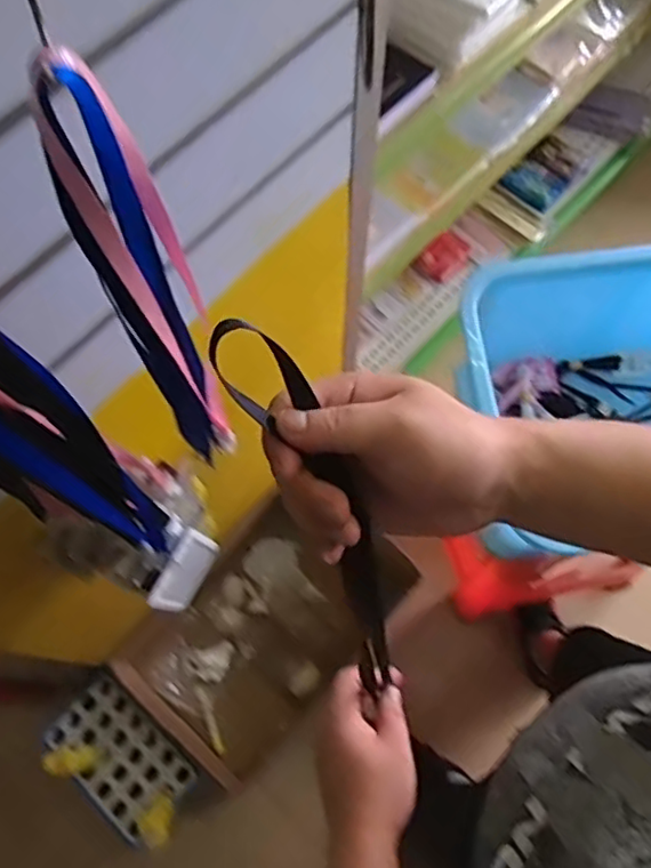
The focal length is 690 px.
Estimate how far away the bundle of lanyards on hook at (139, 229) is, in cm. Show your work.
Edge pixels: (40, 50), (224, 450)
Real size ≈ 29.2 cm
Apparent size = √((224 - 40)² + (450 - 50)²) = 440 px
Depth = focal length × real size / apparent size = 690 × 29.2 / 440 = 45.8 cm
